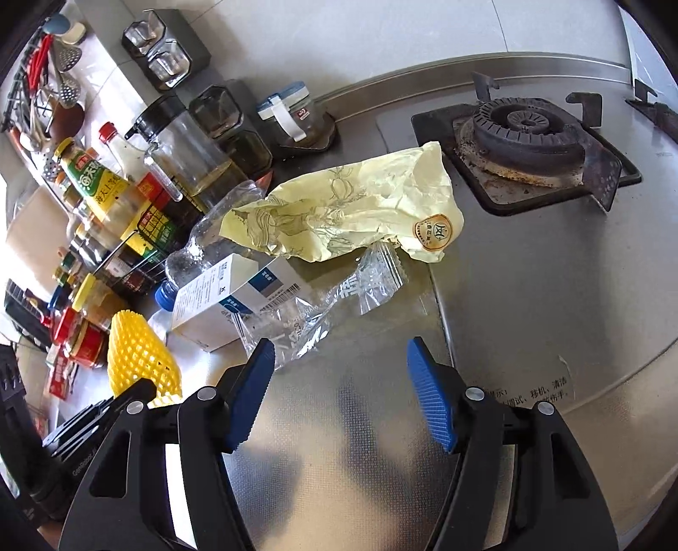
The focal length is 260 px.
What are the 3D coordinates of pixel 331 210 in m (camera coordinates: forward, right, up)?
(0.160, -0.004, 0.043)

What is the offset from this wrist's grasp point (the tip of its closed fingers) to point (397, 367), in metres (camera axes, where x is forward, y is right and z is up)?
(0.003, 0.031, -0.011)

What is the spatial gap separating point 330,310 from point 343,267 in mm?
34

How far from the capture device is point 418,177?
132mm

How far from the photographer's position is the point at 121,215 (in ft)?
0.773

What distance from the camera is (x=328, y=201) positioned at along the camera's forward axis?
0.164 metres

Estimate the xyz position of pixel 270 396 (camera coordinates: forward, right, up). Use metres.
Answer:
(0.153, -0.044, -0.076)

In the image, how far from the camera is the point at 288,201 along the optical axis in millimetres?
165

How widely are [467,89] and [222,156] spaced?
0.392m

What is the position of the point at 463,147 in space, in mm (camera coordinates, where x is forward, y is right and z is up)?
(198, 115, 121)

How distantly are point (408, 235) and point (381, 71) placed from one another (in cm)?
39.9

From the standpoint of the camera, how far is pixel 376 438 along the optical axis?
11.4cm

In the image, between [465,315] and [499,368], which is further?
[465,315]

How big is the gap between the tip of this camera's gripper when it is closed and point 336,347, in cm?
2.7

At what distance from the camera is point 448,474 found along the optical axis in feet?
0.288

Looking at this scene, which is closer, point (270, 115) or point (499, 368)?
point (499, 368)

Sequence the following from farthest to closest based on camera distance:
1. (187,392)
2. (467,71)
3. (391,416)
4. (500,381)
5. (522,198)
(467,71) → (187,392) → (522,198) → (391,416) → (500,381)

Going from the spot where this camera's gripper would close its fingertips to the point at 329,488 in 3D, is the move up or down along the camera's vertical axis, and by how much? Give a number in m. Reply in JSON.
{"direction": "down", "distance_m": 0.074}

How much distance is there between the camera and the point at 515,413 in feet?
0.214

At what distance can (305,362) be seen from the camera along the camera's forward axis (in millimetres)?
158

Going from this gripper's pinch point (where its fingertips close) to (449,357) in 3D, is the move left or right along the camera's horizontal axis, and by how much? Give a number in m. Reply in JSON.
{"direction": "right", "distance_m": 0.055}

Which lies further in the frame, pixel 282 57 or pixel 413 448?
pixel 282 57

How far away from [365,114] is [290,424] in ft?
1.441

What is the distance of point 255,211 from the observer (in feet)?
0.506

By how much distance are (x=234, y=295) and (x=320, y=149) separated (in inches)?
10.02

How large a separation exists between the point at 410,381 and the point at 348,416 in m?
0.038

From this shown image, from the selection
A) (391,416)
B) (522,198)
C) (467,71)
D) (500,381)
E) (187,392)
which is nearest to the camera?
(500,381)
